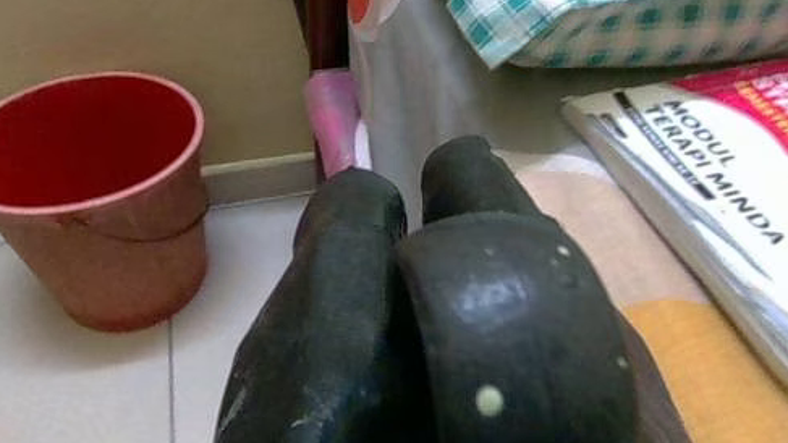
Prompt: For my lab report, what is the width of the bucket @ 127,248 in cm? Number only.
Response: 35.1

